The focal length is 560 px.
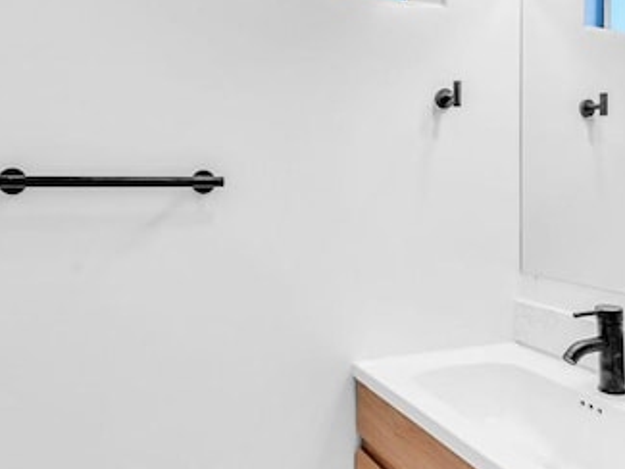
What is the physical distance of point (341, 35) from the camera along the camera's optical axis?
1.37 m

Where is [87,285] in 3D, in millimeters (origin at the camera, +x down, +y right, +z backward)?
(107, -486, -1217)

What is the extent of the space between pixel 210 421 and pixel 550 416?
79 centimetres

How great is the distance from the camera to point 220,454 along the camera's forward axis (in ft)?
4.43

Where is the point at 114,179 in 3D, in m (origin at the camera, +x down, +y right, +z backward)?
(-0.12, -0.41, -1.16)

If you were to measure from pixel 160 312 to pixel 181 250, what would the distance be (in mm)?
144

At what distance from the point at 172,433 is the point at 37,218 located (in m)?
0.56

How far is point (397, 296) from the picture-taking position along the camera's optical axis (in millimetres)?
1483

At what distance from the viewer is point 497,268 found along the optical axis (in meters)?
1.59

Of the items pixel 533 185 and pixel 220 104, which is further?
pixel 533 185

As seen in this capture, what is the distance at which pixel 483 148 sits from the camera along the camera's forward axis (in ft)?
5.06

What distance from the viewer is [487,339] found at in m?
1.60

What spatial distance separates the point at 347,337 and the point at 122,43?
0.88 m

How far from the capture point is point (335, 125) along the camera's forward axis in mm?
1384

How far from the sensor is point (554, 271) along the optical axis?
1.52 m

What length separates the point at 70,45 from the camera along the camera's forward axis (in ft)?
3.80

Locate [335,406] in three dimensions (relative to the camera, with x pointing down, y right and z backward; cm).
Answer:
(42, 6, -145)

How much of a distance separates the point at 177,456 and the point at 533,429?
0.83 metres

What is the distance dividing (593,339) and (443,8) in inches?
34.9

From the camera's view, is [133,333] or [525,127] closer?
[133,333]

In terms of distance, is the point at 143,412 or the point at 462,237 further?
the point at 462,237
